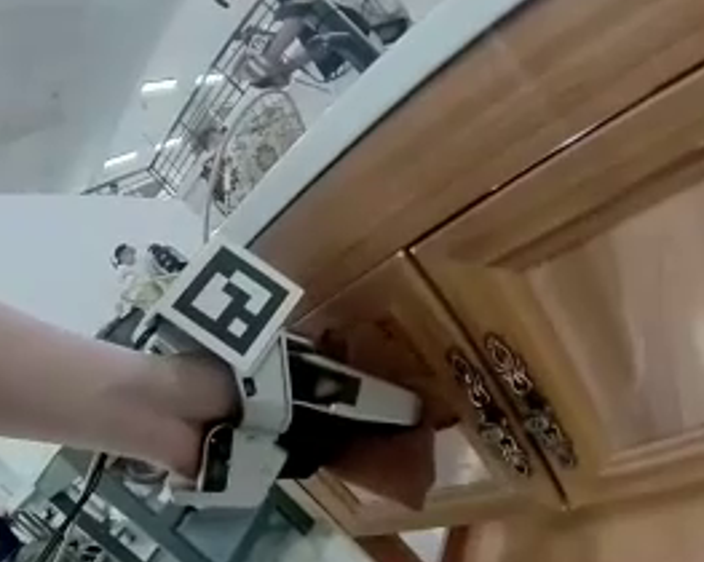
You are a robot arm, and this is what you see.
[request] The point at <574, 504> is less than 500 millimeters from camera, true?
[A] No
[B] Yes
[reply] B
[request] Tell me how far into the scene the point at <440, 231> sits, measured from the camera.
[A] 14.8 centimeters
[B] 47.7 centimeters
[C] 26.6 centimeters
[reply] C
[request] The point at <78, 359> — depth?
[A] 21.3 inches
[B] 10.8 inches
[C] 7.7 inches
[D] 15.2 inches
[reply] C
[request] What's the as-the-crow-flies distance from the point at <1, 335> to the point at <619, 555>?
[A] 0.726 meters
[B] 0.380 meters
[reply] A
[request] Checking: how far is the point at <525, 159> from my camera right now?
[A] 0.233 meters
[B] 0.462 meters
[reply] A
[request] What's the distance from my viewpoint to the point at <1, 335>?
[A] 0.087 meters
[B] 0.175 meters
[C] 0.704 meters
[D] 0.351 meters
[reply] B
